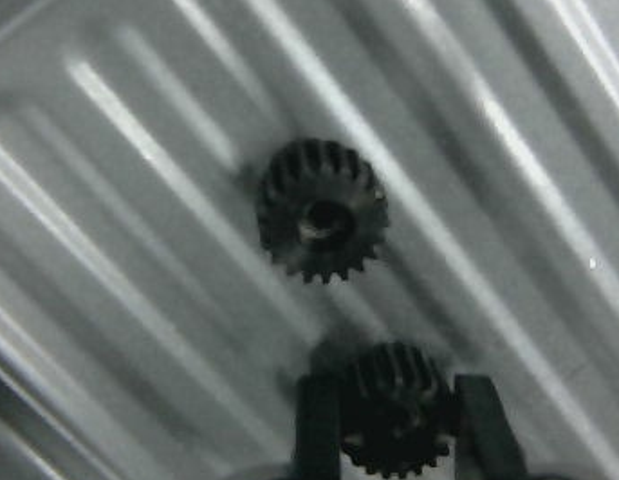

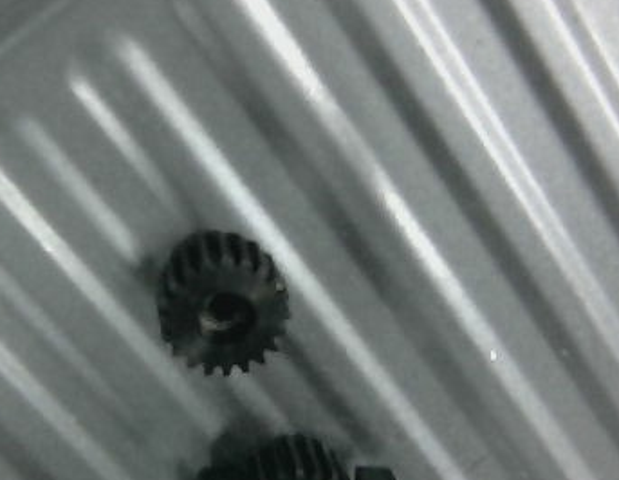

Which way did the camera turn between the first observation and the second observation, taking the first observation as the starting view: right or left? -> Right.
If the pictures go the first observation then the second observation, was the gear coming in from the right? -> Yes.
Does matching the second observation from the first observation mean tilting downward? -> No.
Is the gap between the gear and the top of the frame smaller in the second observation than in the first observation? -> No.
